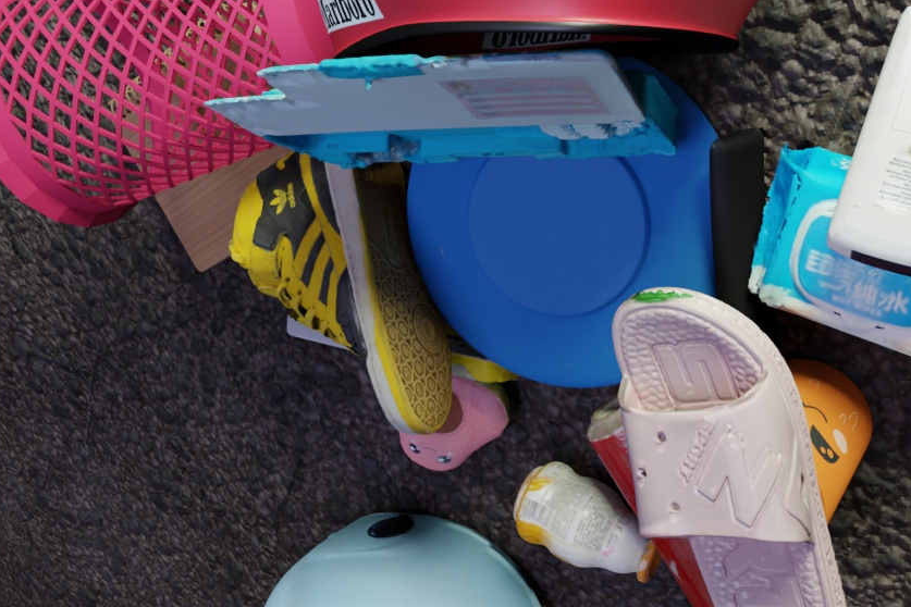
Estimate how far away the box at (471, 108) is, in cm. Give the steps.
Edge pixels: (223, 116), (671, 99)
True size across the line of sight ≈ 23.9 cm
Size in the image = sqrt((671 - 223)^2 + (116 - 99)^2) = 448 px
Focal length ≈ 1000 px
Depth = focal length * true size / size in the image = 1000 * 23.9 / 448 = 53.3 cm
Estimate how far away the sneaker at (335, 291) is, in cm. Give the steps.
Edge pixels: (242, 194), (450, 405)
True size across the line of sight ≈ 20.6 cm
Size in the image = sqrt((450 - 242)^2 + (405 - 194)^2) = 296 px
Depth = focal length * true size / size in the image = 1000 * 20.6 / 296 = 69.6 cm
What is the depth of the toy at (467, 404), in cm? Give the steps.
Edge pixels: (495, 385), (422, 466)
True size across the line of sight ≈ 8.4 cm
Size in the image = sqrt((495 - 422)^2 + (466 - 385)^2) = 109 px
Depth = focal length * true size / size in the image = 1000 * 8.4 / 109 = 77.1 cm
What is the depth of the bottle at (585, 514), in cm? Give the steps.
Edge pixels: (518, 491), (656, 566)
True size across the line of sight ≈ 11.5 cm
Size in the image = sqrt((656 - 518)^2 + (566 - 491)^2) = 157 px
Depth = focal length * true size / size in the image = 1000 * 11.5 / 157 = 73.2 cm
